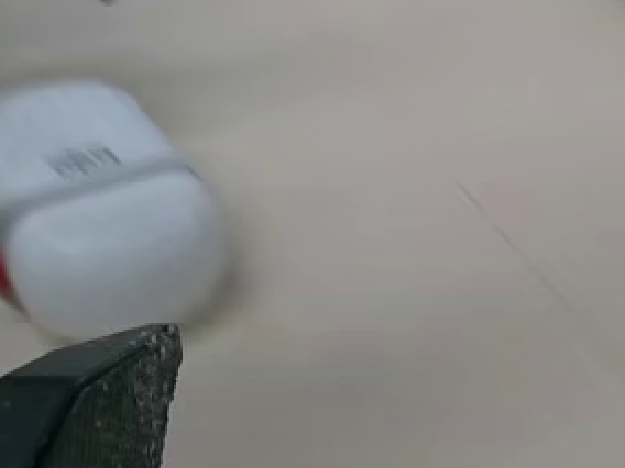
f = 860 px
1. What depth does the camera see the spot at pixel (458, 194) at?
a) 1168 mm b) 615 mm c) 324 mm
c
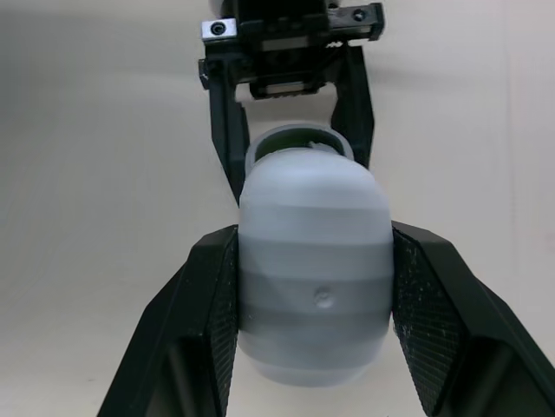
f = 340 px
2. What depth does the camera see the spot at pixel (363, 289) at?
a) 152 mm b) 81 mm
b
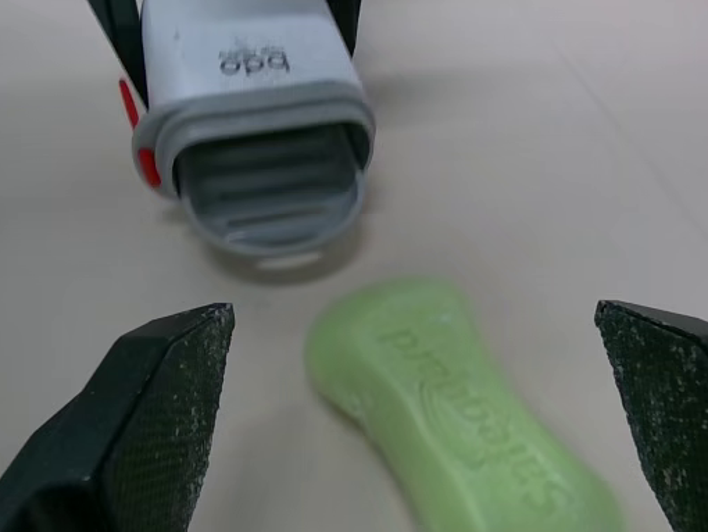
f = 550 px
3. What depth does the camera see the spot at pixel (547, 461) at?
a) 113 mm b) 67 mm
a
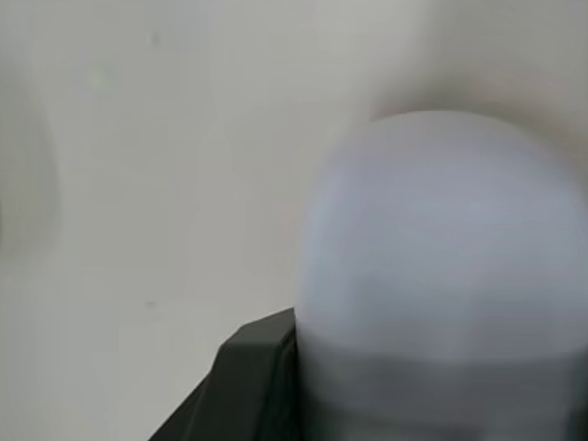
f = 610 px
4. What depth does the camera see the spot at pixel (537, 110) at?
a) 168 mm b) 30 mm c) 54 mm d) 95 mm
d
